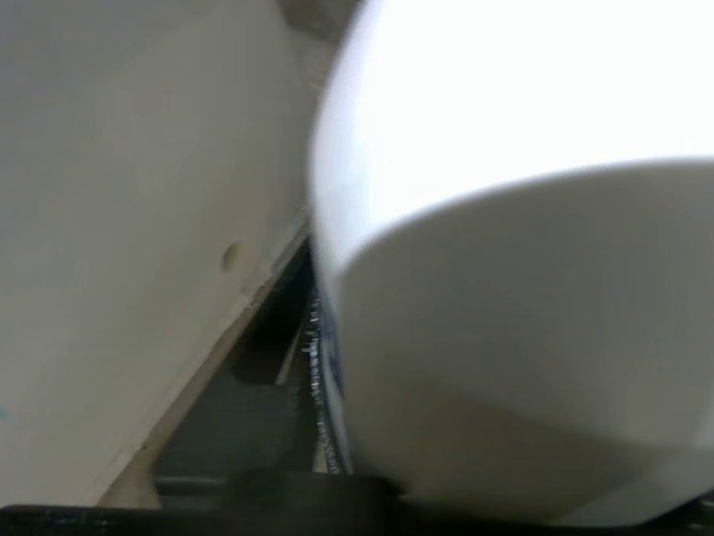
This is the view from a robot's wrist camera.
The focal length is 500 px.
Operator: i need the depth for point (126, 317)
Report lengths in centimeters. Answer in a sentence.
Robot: Point (126, 317) lies at roughly 23 centimeters from the camera.
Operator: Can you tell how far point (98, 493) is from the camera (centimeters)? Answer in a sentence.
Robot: Point (98, 493) appears at a camera distance of 24 centimeters.
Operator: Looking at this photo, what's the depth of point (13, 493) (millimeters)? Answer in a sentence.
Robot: The estimated depth of point (13, 493) from the camera is 207 millimeters.
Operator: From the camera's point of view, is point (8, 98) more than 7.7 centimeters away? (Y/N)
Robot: Y
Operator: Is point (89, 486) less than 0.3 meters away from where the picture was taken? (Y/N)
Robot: Y
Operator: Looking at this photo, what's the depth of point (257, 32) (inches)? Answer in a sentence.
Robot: Point (257, 32) lies at roughly 9 inches from the camera.
